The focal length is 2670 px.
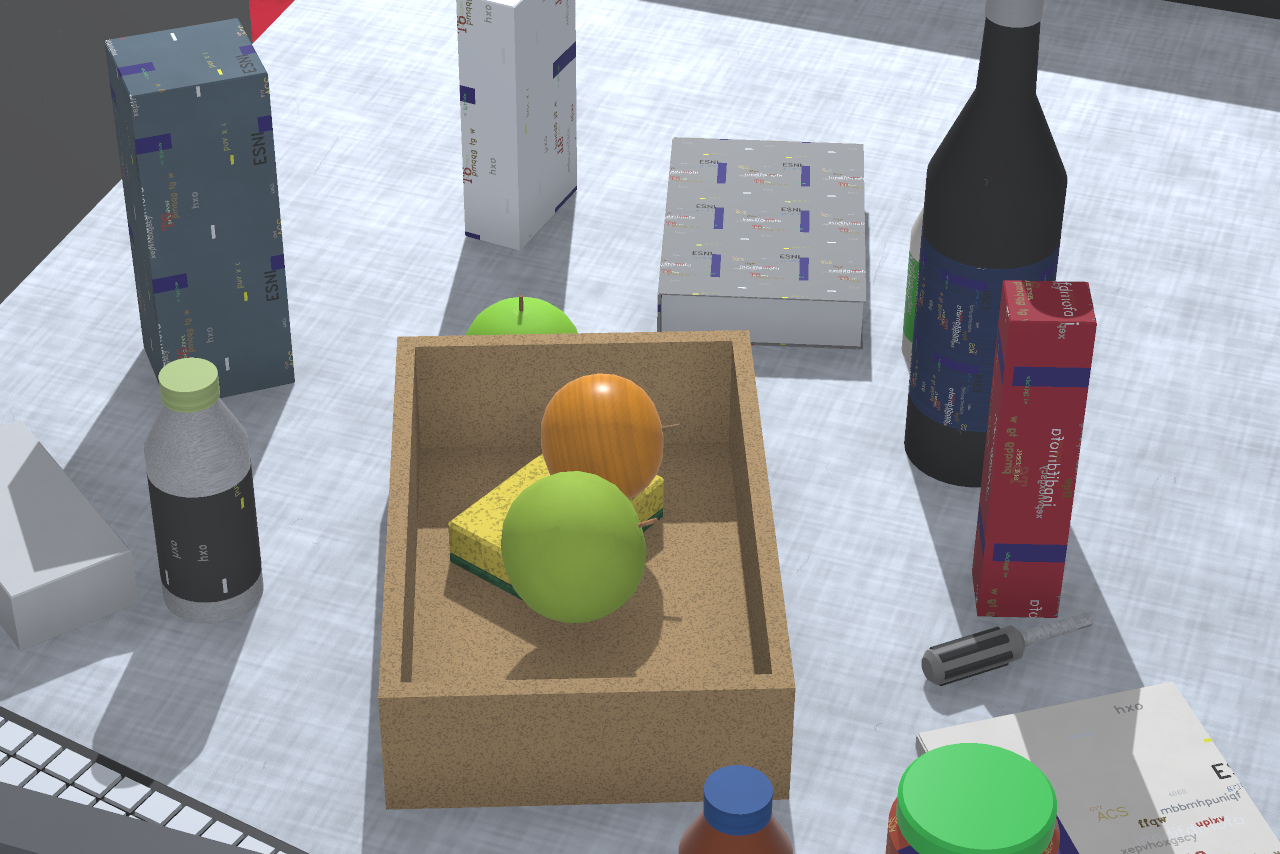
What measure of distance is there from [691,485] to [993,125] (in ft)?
0.900

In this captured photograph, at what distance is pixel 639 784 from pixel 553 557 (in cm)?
12.3

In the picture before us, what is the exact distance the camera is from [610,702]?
4.213ft

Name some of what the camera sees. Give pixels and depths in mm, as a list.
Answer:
- bottle (981,243): 1431 mm

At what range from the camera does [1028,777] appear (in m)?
1.155

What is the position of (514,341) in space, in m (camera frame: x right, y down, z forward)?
(-0.071, -0.048, 1.512)

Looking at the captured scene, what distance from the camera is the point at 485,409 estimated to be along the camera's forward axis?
1.536 m

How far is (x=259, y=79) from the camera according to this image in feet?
4.849

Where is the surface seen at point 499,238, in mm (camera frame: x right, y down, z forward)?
(-91, -122, 1723)

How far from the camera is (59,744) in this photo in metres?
1.336

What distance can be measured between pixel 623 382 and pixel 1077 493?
280 millimetres

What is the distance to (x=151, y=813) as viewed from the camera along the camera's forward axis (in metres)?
1.294

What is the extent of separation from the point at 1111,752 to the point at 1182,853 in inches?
2.90

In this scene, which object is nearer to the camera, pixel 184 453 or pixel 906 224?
pixel 184 453

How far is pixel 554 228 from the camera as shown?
1.744 meters

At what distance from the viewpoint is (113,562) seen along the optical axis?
4.651 ft

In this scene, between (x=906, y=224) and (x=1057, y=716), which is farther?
(x=906, y=224)

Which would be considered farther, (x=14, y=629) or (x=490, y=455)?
(x=490, y=455)
